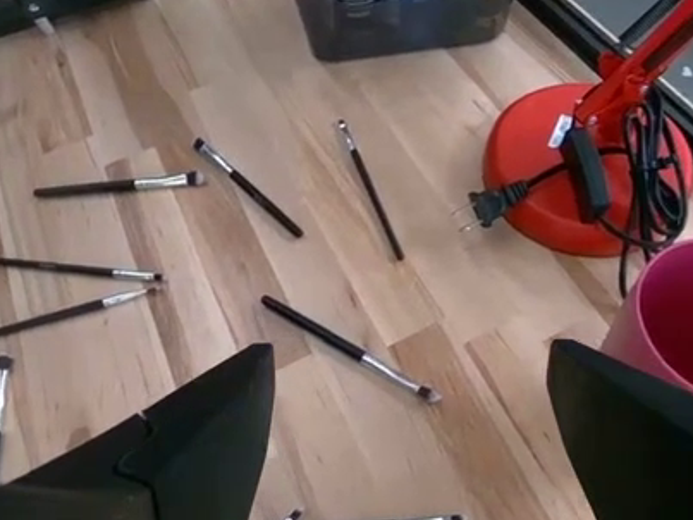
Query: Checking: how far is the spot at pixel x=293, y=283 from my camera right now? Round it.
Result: 39 cm
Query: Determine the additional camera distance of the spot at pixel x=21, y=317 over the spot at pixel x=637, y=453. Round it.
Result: 32 cm
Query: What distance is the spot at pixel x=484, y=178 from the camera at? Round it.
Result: 42 cm
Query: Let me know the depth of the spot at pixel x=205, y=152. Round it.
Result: 46 cm
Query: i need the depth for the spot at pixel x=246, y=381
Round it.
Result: 9 cm
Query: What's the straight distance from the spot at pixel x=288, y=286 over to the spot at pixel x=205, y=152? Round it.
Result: 14 cm
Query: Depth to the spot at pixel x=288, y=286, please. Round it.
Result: 39 cm
